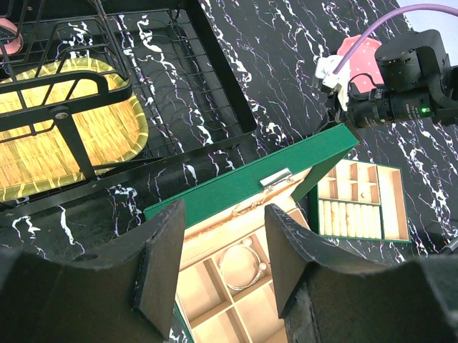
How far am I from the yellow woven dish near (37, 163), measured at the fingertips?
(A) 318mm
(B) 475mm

A

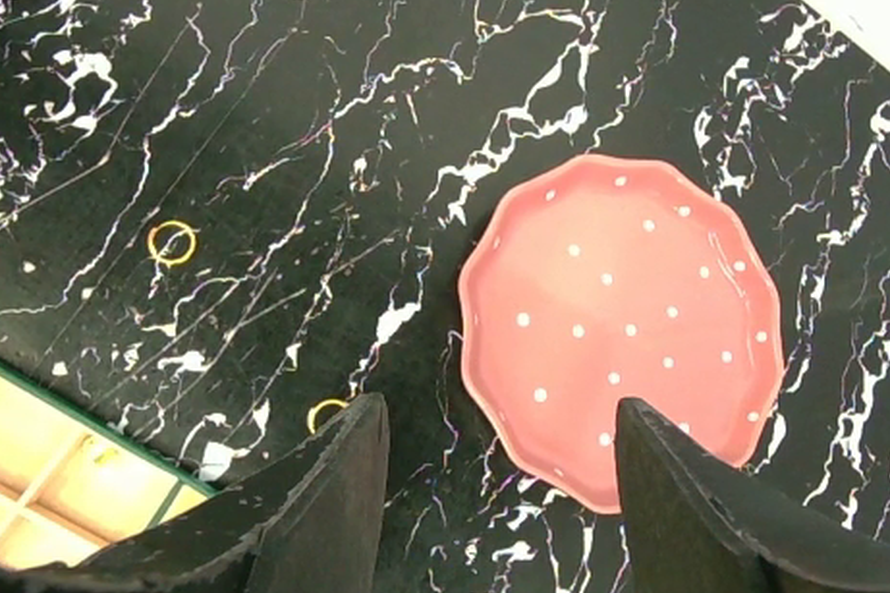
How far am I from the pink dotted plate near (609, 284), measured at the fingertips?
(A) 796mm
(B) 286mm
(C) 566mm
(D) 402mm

B

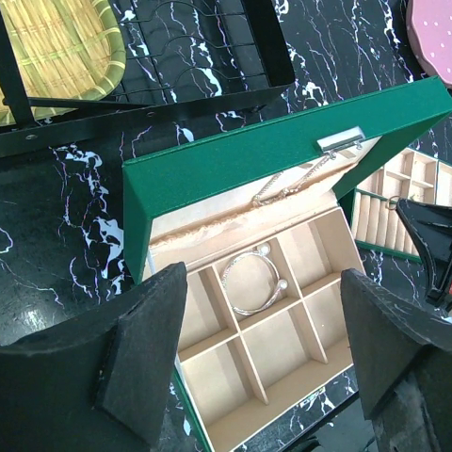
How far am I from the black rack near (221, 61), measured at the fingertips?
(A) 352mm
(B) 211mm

A

